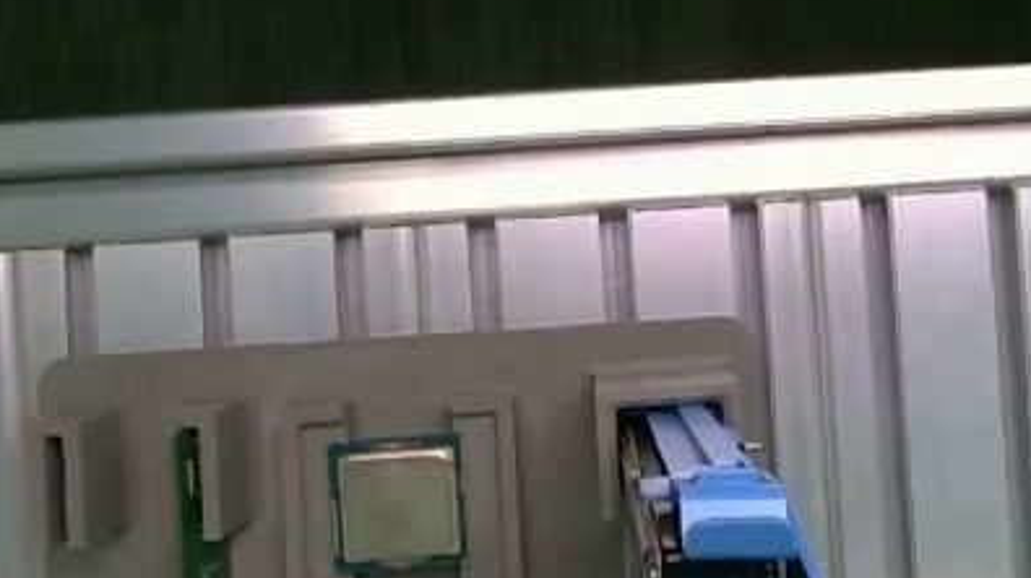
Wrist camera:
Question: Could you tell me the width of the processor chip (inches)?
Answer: 1.4

